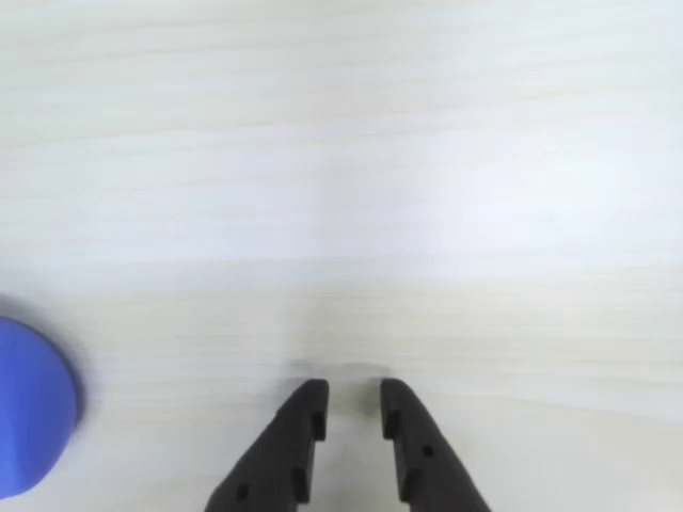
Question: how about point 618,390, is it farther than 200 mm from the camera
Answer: Nope

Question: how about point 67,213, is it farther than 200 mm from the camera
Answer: Nope

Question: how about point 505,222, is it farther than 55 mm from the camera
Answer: Yep

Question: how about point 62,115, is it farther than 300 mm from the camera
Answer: Nope

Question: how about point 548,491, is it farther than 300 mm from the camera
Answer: Nope

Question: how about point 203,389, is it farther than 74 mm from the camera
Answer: Yep

